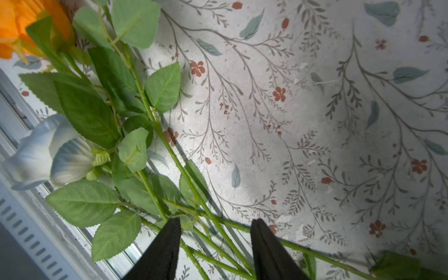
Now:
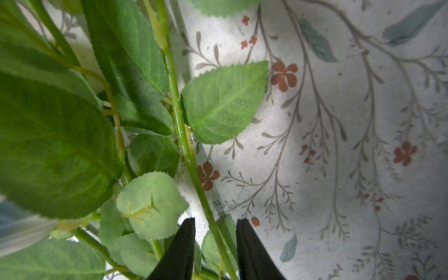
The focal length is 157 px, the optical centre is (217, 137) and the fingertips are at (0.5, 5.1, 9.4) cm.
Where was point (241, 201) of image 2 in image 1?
[195, 148]
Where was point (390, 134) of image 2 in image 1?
[266, 84]
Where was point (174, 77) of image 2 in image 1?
[139, 81]
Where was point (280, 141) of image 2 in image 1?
[206, 104]
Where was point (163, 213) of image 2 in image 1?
[142, 151]
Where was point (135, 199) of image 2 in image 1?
[128, 150]
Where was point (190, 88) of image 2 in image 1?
[147, 84]
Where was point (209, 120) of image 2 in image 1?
[160, 98]
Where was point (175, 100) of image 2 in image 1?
[141, 92]
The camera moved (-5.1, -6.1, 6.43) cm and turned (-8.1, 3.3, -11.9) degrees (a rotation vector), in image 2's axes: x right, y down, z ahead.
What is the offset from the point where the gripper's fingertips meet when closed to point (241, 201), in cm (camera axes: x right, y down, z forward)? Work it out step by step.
In image 1: (195, 148)
Lens distortion: small
With the camera's turn undone = (195, 148) rotated by (8.1, -3.3, 11.9) degrees = (186, 120)
Disparity in y = 120 − 201 = -81 px
Pixels from centre = 120 − 137 = -17 px
Depth = (focal length × move down − pixels from centre × move ahead) ÷ disparity = (157 × (-6.1) − (-17) × 6.43) ÷ (-81) = (-957.7 − (-109.31)) ÷ (-81) = -848.39 ÷ (-81) = 10.5 cm
Right of the camera ≈ 1.6 cm
Down from the camera ≈ 4.0 cm
From the fingertips = (right, down, depth) − fingertips = (1.6, 4.0, 10.5) − (0.5, 5.1, 9.4) = (1.1, -1.1, 1.1) cm
Between the fingers? maybe
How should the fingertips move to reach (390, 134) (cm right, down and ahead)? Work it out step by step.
In image 1: (266, 84)
Lens distortion: small
With the camera's turn undone = (266, 84) rotated by (8.1, -3.3, 11.9) degrees = (271, 70)
Disparity in x = 271 − 390 = -119 px
Pixels from centre = 271 − 217 = 54 px
Depth = (focal length × move right − pixels from centre × move ahead) ÷ disparity = (157 × (-5.1) − 54 × 6.43) ÷ (-119) = (-800.7 − 347.22) ÷ (-119) = -1147.92 ÷ (-119) = 9.6 cm
Right of the camera = (x − centre x) × depth ÷ focal length = (390 − 217) × 9.6 ÷ 157 = 10.6 cm
Down from the camera = (y − centre y) × depth ÷ focal length = (134 − 137) × 9.6 ÷ 157 = -0.2 cm
From the fingertips = (right, down, depth) − fingertips = (10.6, -0.2, 9.6) − (0.5, 5.1, 9.4) = (10.1, -5.3, 0.2) cm
Between the fingers? no
